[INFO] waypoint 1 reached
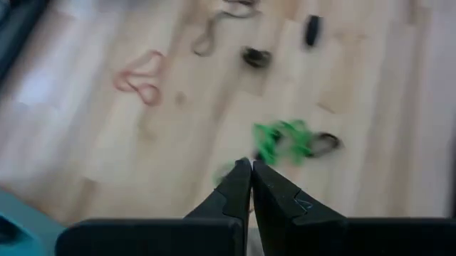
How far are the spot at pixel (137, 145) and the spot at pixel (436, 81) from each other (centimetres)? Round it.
51 cm
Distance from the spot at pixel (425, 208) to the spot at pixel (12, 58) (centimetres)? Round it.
69 cm
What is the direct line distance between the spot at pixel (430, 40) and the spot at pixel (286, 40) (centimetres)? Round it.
26 cm
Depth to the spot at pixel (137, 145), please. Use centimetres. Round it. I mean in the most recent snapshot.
36 cm
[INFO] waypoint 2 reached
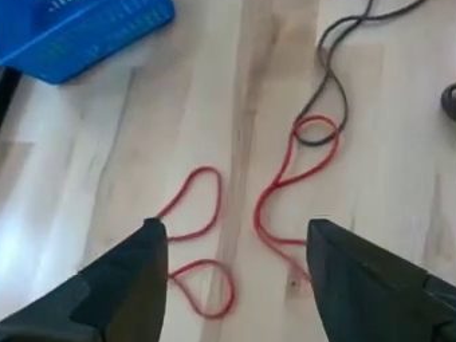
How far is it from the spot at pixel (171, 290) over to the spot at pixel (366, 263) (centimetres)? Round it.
20 cm
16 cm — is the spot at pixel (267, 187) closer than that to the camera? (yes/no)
No
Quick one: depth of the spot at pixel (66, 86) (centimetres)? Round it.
37 cm
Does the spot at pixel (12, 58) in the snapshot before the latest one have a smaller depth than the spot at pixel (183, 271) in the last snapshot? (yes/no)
No
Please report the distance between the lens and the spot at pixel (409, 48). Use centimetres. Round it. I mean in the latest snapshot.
27 cm
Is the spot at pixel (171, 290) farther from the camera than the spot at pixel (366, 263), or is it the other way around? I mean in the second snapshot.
The spot at pixel (171, 290)
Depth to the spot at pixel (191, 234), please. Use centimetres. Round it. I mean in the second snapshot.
27 cm
